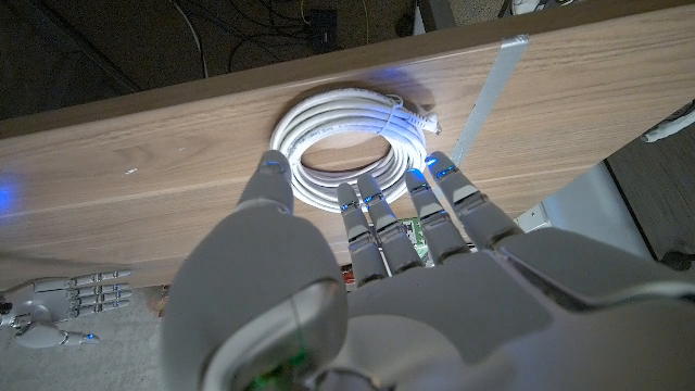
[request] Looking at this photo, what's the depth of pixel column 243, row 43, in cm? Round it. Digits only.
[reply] 102
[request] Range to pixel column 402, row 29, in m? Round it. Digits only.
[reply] 1.02
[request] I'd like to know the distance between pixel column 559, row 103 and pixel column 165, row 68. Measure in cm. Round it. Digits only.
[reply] 139
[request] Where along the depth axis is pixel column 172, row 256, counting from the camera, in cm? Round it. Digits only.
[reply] 59
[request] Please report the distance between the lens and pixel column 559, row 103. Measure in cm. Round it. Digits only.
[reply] 23
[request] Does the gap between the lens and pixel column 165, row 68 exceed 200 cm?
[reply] nope
